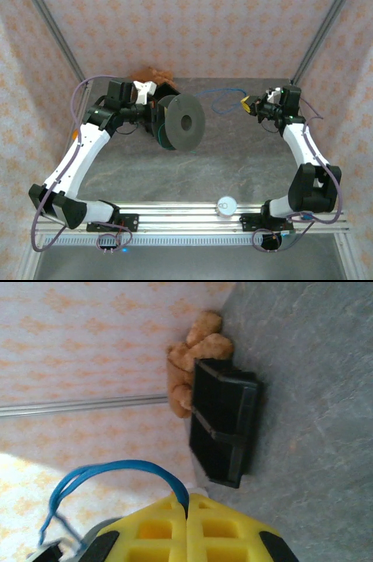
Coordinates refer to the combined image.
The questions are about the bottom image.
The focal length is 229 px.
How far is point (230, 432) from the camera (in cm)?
44.9
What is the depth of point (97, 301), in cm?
45.3
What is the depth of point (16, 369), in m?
0.612
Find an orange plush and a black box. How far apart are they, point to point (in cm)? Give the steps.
Orange plush: pixel (194, 346), depth ≈ 52.5 cm
Black box: pixel (224, 422), depth ≈ 48.3 cm
Offset across the image ≈ 18.4 cm
Depth offset = 52.5 - 48.3 = 4.2 cm
Straight-line distance = √(offset across the image² + depth offset²) = √(18.4² + 4.2²) = 18.9 cm
